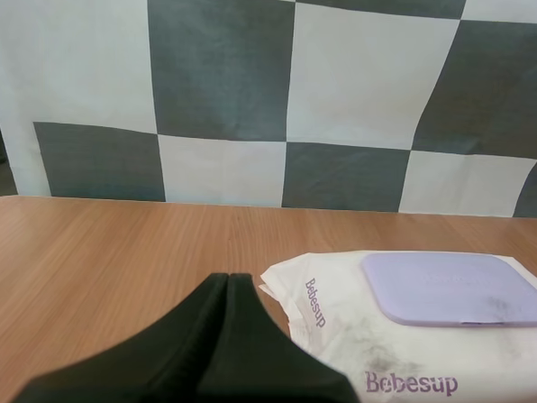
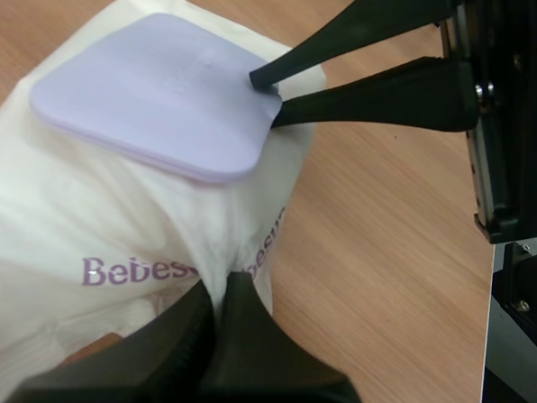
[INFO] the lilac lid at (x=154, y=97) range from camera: 4.9 inches
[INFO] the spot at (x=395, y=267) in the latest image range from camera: 9.3 inches
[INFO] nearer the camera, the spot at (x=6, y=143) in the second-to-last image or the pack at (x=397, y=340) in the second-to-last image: the pack at (x=397, y=340) in the second-to-last image
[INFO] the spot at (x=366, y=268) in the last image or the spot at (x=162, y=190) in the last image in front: the spot at (x=162, y=190) in the last image
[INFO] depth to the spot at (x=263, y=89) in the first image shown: 15.5 inches
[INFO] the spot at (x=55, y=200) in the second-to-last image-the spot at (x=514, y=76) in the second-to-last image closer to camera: the spot at (x=514, y=76) in the second-to-last image
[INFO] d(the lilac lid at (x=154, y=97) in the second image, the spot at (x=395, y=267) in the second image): 7.4 inches
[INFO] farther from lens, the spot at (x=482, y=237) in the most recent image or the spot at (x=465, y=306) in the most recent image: the spot at (x=482, y=237) in the most recent image
